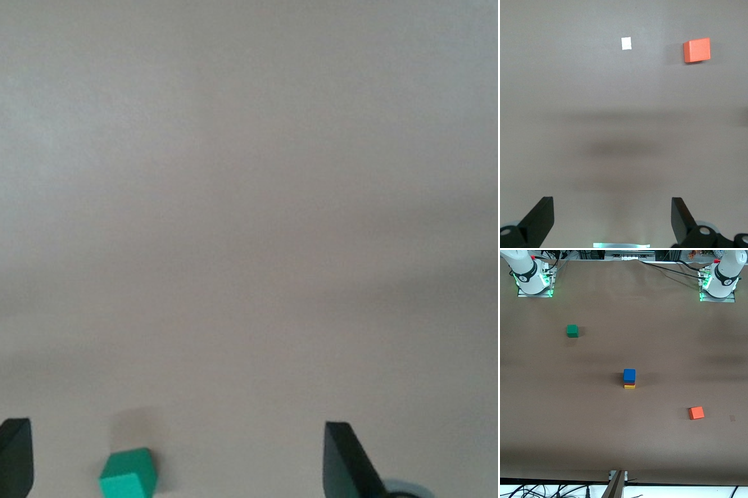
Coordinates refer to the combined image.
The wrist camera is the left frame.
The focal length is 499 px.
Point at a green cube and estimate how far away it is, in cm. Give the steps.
Pixel: (129, 479)
Endpoints: (100, 486), (156, 477)
Size in pixels = √((156 − 100)² + (486 − 477)²) = 57 px
True size ≈ 6.6 cm
Distance from the camera = focal length × true size / size in pixels = 499 × 6.6 / 57 = 57.8 cm
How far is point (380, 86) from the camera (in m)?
0.492
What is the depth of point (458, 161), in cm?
50.1
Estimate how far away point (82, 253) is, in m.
0.554
